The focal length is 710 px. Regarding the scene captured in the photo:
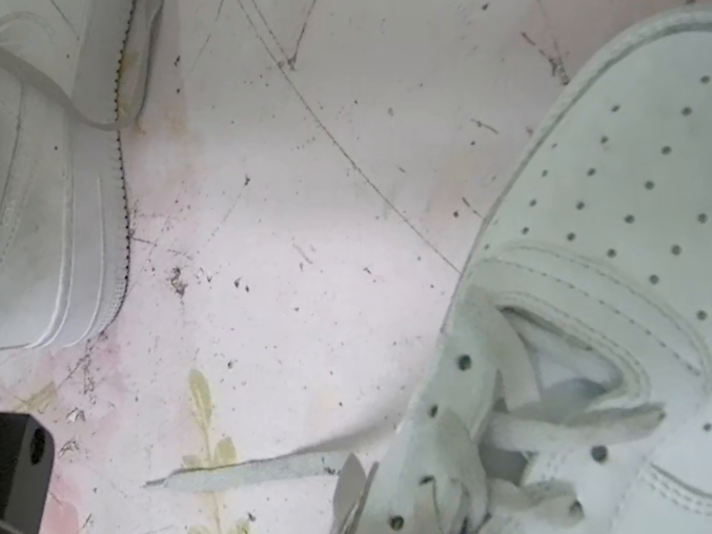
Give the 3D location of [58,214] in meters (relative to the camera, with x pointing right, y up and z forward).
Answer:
(-0.140, 0.023, 0.313)

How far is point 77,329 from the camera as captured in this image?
0.340 meters

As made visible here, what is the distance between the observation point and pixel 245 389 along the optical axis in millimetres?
312

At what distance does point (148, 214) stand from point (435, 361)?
0.206 meters

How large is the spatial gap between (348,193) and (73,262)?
141mm

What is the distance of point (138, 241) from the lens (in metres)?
0.348

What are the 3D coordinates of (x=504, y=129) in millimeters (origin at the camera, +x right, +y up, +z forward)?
(48, 44, 245)

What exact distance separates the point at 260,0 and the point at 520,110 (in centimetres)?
12.8

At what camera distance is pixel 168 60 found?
333mm

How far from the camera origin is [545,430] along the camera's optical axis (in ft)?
0.543

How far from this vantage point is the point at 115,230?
34.4 cm

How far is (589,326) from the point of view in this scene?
0.545ft

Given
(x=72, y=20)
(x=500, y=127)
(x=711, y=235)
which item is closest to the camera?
(x=711, y=235)

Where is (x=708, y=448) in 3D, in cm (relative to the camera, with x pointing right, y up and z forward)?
(7.4, -3.6, 16.9)

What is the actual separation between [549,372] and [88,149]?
0.813ft

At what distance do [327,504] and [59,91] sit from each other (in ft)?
0.671

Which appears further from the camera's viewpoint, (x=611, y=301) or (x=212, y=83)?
(x=212, y=83)

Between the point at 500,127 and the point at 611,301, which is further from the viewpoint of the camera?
the point at 500,127

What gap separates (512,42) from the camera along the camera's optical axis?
0.242 m

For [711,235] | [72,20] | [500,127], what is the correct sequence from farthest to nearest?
[72,20]
[500,127]
[711,235]

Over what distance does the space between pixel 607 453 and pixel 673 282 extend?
38 millimetres

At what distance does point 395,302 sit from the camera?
27.0cm

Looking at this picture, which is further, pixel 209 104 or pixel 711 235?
pixel 209 104
